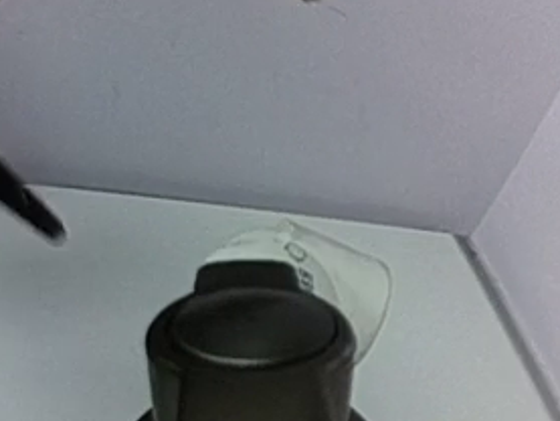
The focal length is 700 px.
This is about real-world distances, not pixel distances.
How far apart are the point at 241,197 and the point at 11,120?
0.941 feet

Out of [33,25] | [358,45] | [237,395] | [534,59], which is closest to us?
[237,395]

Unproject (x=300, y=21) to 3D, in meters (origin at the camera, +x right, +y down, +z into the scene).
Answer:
(0.021, -0.196, 0.705)

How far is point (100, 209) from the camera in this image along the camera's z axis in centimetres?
73.9

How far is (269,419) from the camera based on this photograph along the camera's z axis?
64 mm

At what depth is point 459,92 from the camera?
814mm

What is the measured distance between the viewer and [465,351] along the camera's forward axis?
0.746m

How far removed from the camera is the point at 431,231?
0.938 meters

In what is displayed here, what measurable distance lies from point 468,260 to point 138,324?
0.462 metres

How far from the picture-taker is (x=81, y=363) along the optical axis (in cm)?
57.3

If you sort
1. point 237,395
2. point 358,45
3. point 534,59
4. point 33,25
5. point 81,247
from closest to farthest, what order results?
point 237,395, point 33,25, point 81,247, point 358,45, point 534,59

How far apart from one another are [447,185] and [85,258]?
0.475m

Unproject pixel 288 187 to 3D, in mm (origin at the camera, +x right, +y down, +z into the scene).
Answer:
(10, -28, 842)

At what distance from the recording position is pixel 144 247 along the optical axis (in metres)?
0.715

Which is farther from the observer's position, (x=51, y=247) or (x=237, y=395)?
(x=51, y=247)

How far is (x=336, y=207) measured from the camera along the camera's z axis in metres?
0.875

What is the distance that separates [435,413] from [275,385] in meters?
0.636

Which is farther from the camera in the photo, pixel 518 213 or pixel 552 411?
pixel 518 213

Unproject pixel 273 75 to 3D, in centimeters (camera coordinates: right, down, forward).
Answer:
(-0.6, -14.5, 74.2)

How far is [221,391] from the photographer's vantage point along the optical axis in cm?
6.7

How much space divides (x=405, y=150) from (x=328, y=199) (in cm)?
11.3

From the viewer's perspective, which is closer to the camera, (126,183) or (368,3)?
(368,3)
